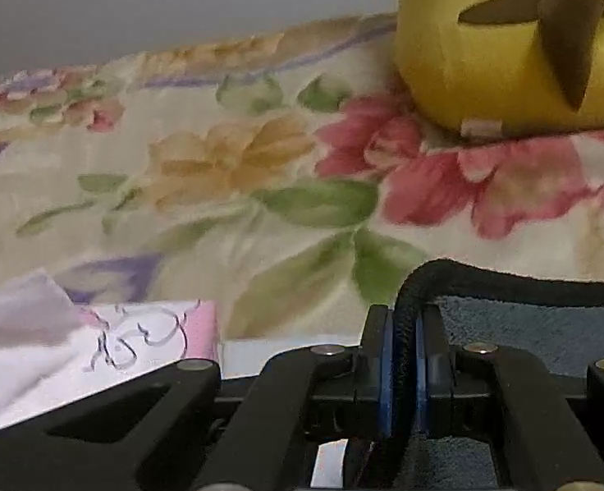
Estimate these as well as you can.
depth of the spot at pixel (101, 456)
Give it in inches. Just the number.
2.8
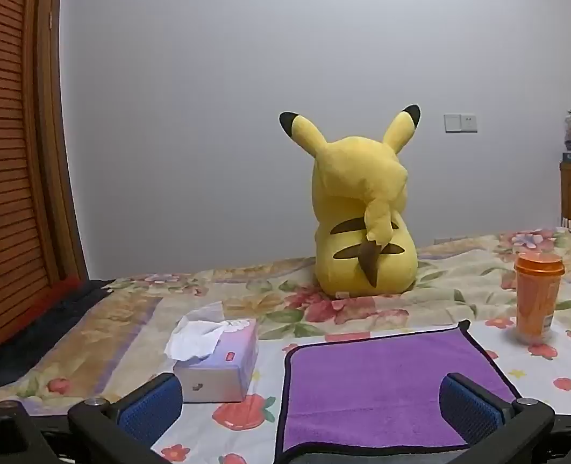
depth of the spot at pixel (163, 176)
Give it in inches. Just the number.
73.8
